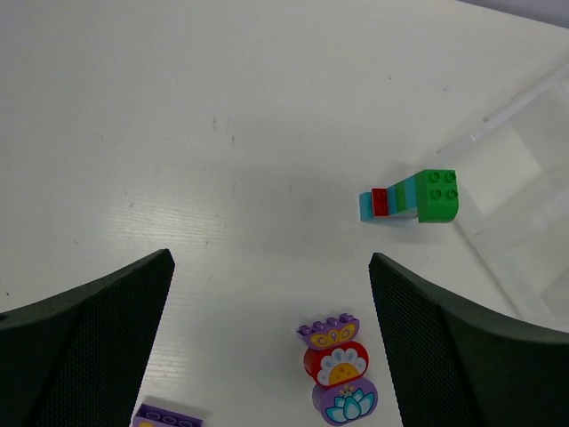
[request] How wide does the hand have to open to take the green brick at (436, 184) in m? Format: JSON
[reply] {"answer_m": 0.036}
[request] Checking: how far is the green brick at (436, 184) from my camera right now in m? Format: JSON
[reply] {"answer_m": 0.314}
